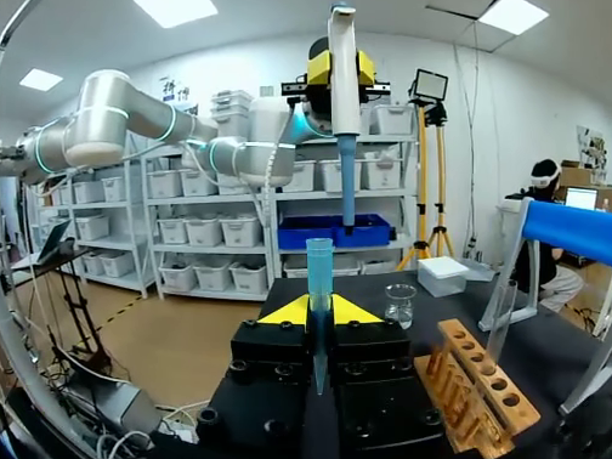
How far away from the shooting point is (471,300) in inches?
21.00

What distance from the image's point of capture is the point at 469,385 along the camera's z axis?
266 millimetres

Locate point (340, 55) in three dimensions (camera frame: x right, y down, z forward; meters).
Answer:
(0.029, -0.155, 0.189)

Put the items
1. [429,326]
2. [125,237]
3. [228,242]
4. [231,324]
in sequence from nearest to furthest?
[429,326] < [231,324] < [228,242] < [125,237]

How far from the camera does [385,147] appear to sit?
2.06m

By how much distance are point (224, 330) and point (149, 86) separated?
2.79 meters

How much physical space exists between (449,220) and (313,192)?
4.983 ft

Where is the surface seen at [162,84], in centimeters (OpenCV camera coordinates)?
(-172.2, -162.6, 228.8)

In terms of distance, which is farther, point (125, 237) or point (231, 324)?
point (125, 237)

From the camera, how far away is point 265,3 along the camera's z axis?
5.049 feet

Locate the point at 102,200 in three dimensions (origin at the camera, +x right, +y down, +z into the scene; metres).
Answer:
(-2.372, -0.254, 2.268)

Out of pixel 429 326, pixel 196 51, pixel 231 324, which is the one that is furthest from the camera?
pixel 196 51

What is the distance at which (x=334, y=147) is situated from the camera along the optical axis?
222.1cm

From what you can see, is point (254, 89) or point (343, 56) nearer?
point (343, 56)

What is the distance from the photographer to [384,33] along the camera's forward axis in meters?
2.03

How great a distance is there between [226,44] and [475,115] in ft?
9.41

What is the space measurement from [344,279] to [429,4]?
2391 millimetres

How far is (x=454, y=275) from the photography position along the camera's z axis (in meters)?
0.57

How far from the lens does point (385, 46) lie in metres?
2.07

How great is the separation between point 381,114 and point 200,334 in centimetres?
213.9

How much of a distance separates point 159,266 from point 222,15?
2480mm

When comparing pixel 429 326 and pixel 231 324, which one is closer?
pixel 429 326

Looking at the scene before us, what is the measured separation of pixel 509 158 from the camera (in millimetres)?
2203
